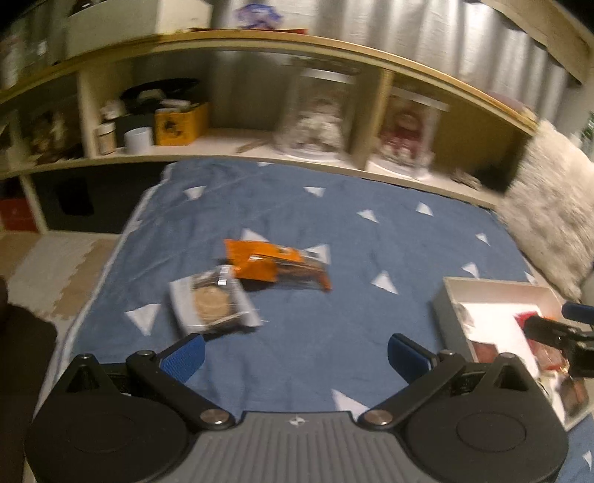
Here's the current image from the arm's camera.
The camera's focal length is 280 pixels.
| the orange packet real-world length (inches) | 5.0 |
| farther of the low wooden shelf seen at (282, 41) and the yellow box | yellow box |
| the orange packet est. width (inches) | 1.8 |
